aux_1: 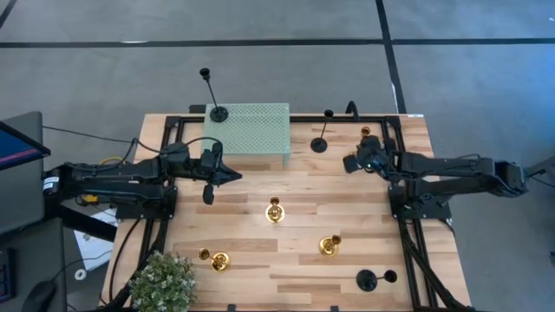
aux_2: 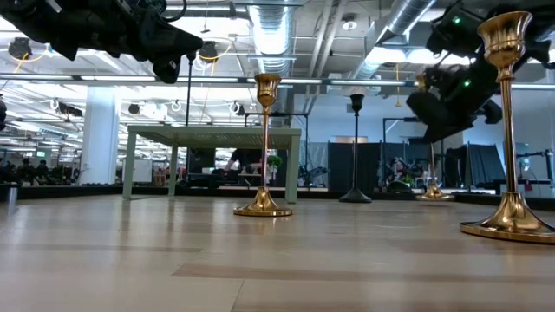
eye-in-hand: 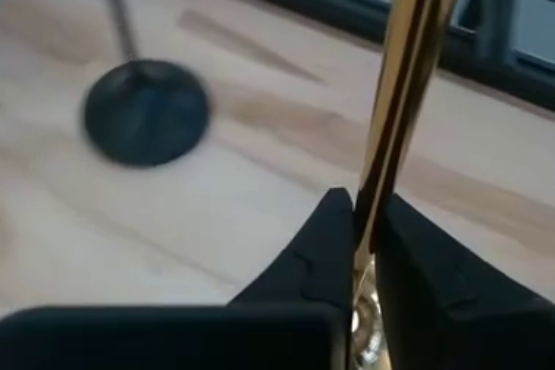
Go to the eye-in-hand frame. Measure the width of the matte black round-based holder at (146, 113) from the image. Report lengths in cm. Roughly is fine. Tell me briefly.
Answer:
The matte black round-based holder at (146, 113): about 7 cm.
